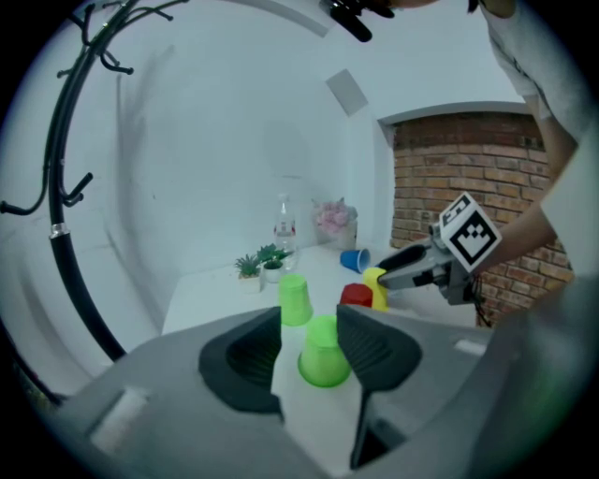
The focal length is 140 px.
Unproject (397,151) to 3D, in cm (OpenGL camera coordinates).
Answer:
(52.3, 48.5, -63.8)

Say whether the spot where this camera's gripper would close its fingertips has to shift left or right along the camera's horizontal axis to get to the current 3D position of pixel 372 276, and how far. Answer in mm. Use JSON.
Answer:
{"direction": "right", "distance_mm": 116}

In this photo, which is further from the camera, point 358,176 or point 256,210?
point 358,176

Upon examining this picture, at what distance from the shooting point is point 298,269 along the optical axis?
0.427m

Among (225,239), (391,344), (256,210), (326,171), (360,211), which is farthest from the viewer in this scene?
(360,211)

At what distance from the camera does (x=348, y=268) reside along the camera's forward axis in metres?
0.422

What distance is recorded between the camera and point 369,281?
0.239m

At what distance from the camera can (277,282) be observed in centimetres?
35.5

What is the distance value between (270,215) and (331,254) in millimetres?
279

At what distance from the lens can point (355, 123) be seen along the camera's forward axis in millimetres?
612

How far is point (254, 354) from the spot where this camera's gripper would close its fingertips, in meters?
0.059

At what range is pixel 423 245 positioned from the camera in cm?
20.4

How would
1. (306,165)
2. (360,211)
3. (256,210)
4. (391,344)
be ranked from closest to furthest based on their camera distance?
(391,344) < (256,210) < (306,165) < (360,211)

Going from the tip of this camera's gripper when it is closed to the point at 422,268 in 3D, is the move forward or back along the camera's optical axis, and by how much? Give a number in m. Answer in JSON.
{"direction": "forward", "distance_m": 0.051}

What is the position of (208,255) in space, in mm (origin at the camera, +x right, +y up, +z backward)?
(-314, -62, -406)

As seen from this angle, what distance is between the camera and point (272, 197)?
0.503 metres

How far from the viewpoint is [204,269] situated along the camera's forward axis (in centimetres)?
40.3

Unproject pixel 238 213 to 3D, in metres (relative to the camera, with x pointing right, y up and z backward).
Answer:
(-0.221, 0.078, -0.443)

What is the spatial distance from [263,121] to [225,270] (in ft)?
1.785

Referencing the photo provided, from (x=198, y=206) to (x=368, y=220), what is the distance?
0.717m

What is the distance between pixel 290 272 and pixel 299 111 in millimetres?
648

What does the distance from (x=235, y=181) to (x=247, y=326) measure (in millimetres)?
459

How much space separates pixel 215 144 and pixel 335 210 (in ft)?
1.508

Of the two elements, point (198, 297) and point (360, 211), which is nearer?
point (198, 297)

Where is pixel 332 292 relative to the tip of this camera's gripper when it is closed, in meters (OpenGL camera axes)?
(0.059, -0.078, -0.207)

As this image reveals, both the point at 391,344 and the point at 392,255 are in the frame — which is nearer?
the point at 391,344

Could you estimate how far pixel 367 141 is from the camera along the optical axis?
0.594m
